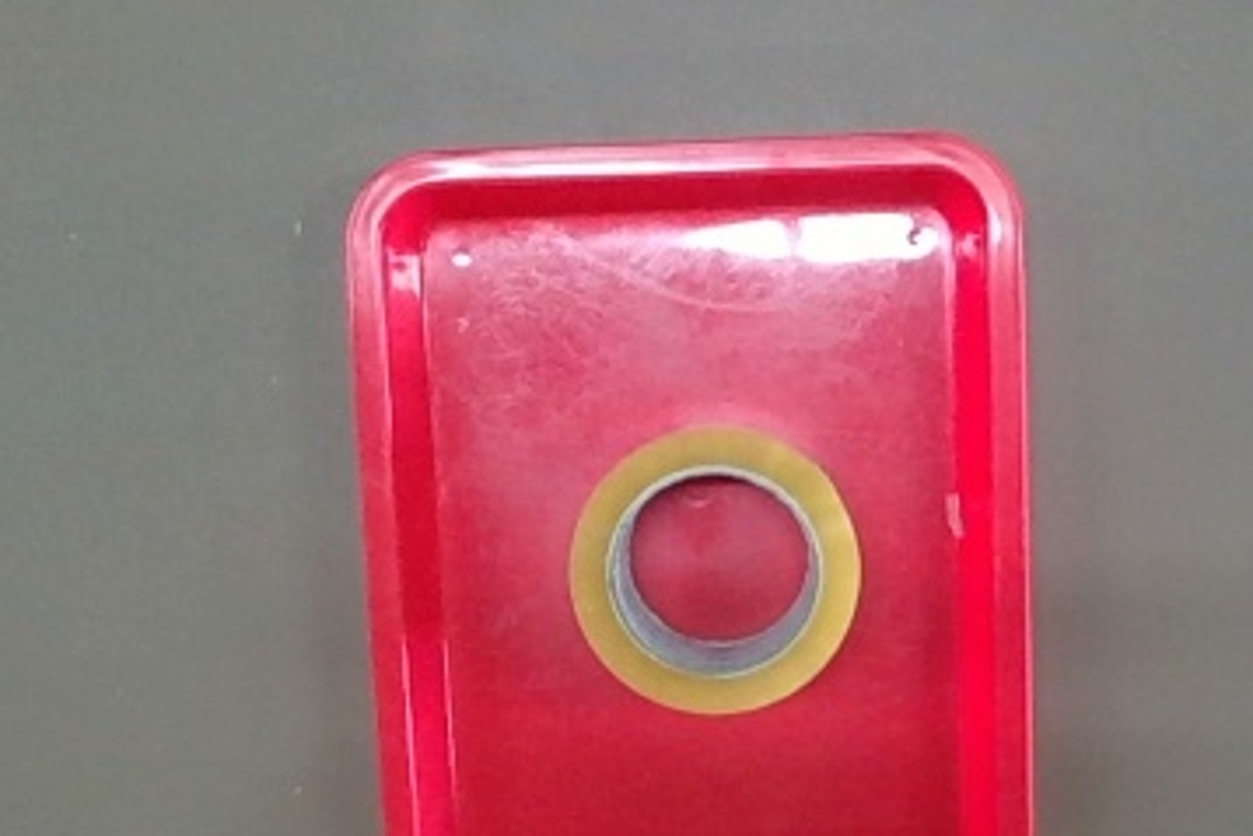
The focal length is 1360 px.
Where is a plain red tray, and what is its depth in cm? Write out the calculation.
Location: (425, 522)
Endpoints: (364, 565), (1025, 543)
Span in the image = √((1025 − 364)² + (565 − 543)²) = 661 px
Physical span ≈ 26.9 cm
Distance from the camera = focal length × physical span / span in the image = 1360 × 26.9 / 661 = 55.3 cm
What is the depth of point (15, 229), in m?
0.561
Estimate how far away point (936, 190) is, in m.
0.547
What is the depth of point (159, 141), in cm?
55.8
